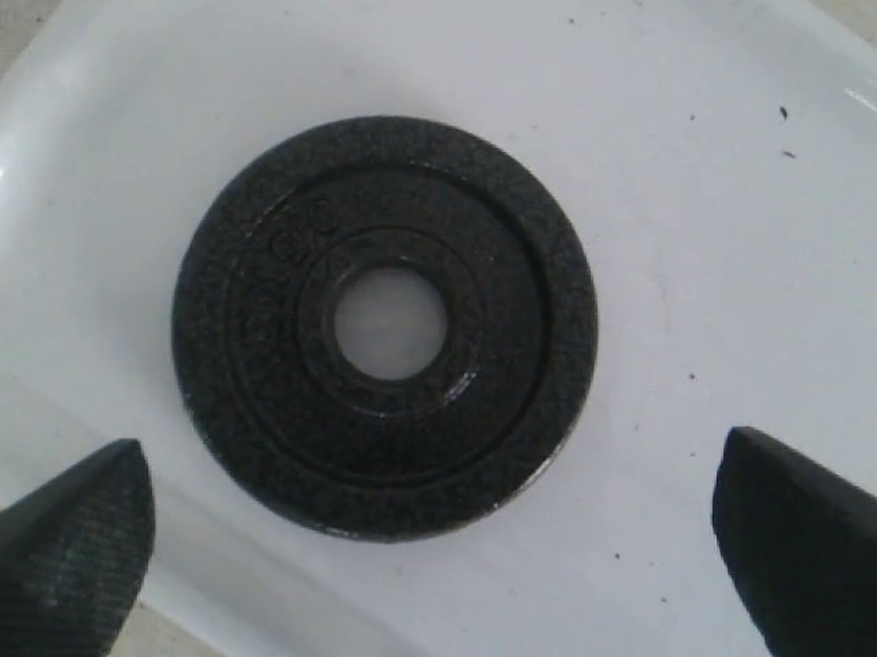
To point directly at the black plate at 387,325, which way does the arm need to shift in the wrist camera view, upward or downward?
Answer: up
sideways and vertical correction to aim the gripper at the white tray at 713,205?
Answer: right: 70 mm, up: 35 mm
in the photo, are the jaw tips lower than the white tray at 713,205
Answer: yes
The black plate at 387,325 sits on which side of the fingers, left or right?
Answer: left
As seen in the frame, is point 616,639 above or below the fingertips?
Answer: below
